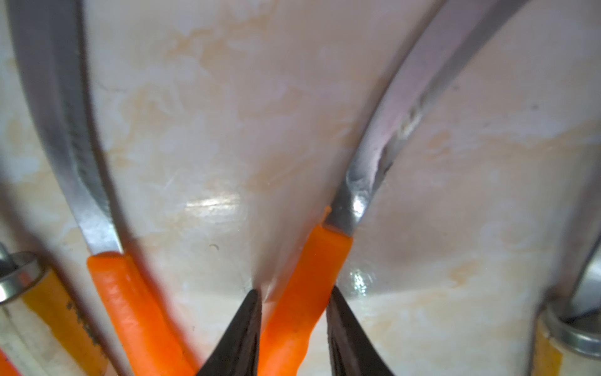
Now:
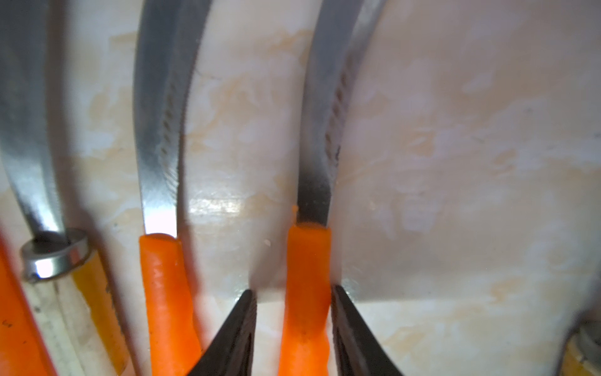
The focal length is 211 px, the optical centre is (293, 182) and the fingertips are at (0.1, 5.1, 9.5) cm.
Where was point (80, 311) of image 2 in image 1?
[39, 330]
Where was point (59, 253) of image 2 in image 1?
[4, 279]
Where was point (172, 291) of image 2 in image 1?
[133, 304]
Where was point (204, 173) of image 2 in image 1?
[135, 187]
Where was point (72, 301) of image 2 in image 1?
[28, 322]
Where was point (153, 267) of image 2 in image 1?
[106, 285]
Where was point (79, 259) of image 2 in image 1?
[30, 281]
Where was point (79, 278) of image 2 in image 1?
[31, 300]
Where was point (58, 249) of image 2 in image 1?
[4, 274]
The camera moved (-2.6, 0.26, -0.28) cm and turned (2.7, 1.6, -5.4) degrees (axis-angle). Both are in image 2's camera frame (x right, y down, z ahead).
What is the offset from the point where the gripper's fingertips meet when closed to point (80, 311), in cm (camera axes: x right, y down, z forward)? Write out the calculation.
Same point in image 1: (39, 330)
Lens distortion: small
Without the rotation = (39, 330) rotated by (-2.7, -1.6, 5.4) degrees = (1, 324)
Disparity in x = 1 - 80 = -79 px
Pixels from centre = 1 - 293 = -292 px
Depth = (focal length * move right - pixels from centre * move ahead) / disparity = (211 * (-2.6) - (-292) * (-0.28)) / (-79) = (-548.6 - 81.76) / (-79) = -630.36 / (-79) = 8.0 cm
Right of the camera: about -8.1 cm
Down from the camera: about 4.6 cm
From the fingertips = (right, down, depth) - fingertips = (-8.1, 4.6, 8.0) - (0.1, 5.1, 9.5) = (-8.2, -0.5, -1.5) cm
Would the fingertips close on that exact spot? no
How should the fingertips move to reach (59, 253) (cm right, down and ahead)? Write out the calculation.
Same point in image 1: (4, 279)
Lens distortion: small
Without the rotation = (4, 279) rotated by (-2.7, -1.6, 5.4) degrees = (-29, 266)
Disparity in x = -29 - 59 = -88 px
Pixels from centre = -29 - 293 = -322 px
Depth = (focal length * move right - pixels from centre * move ahead) / disparity = (211 * (-2.6) - (-322) * (-0.28)) / (-88) = (-548.6 - 90.16) / (-88) = -638.76 / (-88) = 7.3 cm
Right of the camera: about -8.1 cm
Down from the camera: about 2.3 cm
From the fingertips = (right, down, depth) - fingertips = (-8.1, 2.3, 7.3) - (0.1, 5.1, 9.5) = (-8.2, -2.8, -2.2) cm
Would the fingertips close on that exact spot? no
